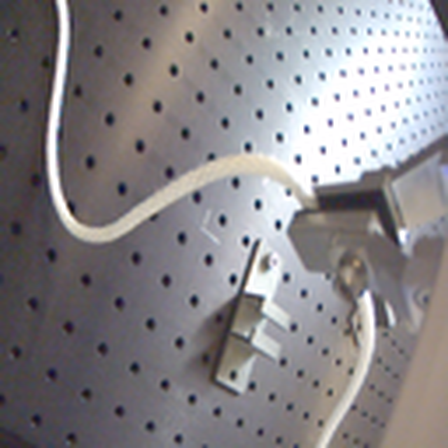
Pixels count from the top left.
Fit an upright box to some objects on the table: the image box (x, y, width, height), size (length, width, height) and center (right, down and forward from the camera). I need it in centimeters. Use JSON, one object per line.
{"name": "silver metal bracket", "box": [214, 242, 76, 150], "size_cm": [8.8, 3.4, 2.9], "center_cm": [2.7, 5.6, 27.2]}

